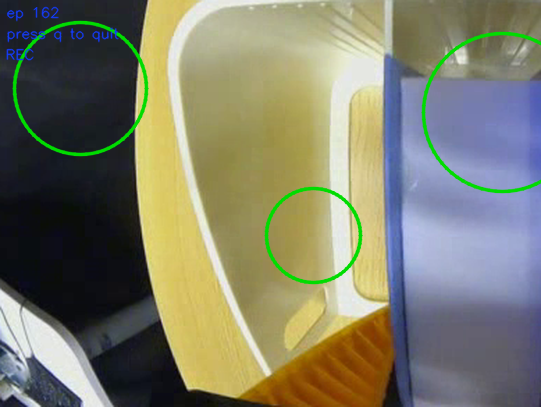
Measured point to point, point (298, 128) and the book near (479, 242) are 18.6 cm apart.
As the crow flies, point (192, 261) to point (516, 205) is 35.0 cm.
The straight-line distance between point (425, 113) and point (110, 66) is 77.3 cm.
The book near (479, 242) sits 9.0 cm from the camera.
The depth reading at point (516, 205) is 8.5 cm.
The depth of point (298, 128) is 26.4 cm.
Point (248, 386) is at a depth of 43.1 cm.
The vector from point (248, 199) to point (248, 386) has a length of 30.2 cm.
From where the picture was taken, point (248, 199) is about 21.8 cm away.
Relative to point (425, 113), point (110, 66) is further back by 65.5 cm.
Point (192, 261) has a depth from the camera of 40.6 cm.
